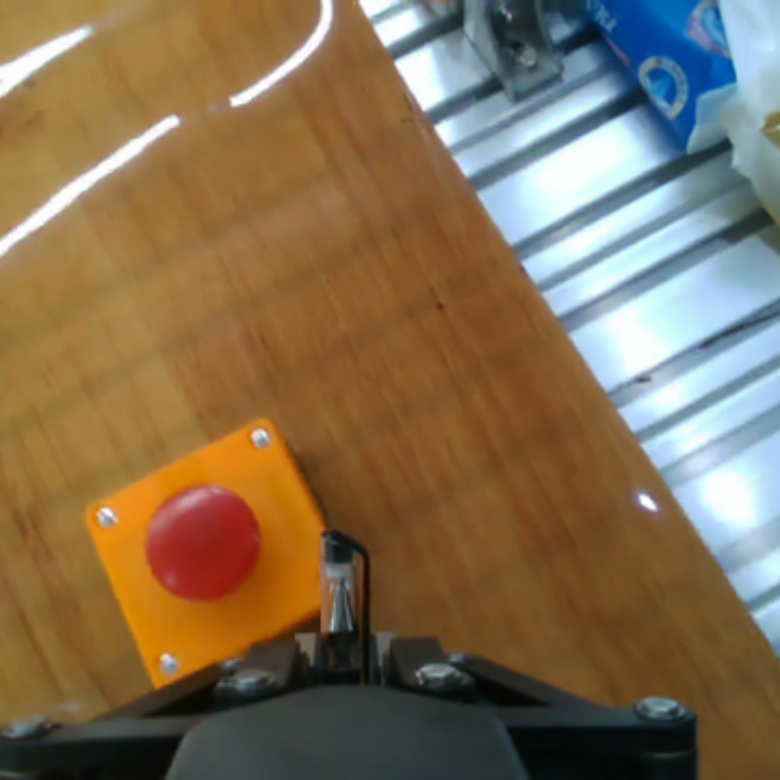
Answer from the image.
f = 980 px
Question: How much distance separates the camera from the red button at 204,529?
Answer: 333 millimeters

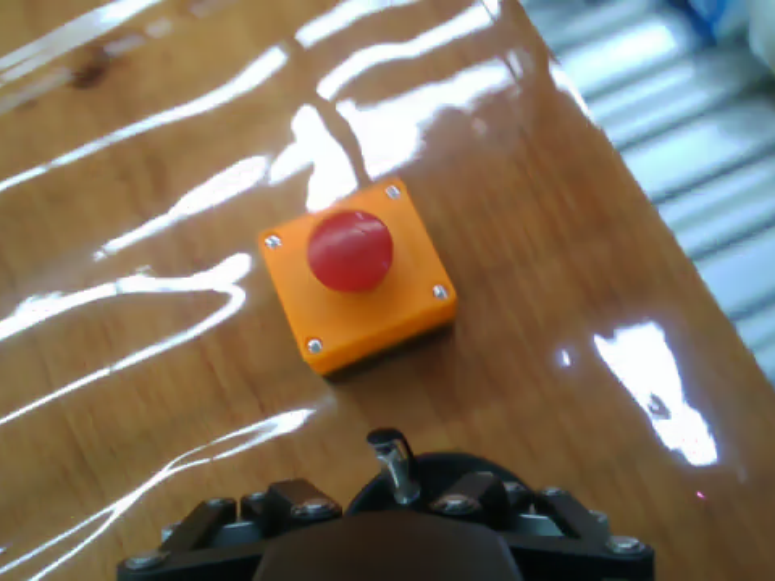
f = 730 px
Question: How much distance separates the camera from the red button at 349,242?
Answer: 314 millimeters

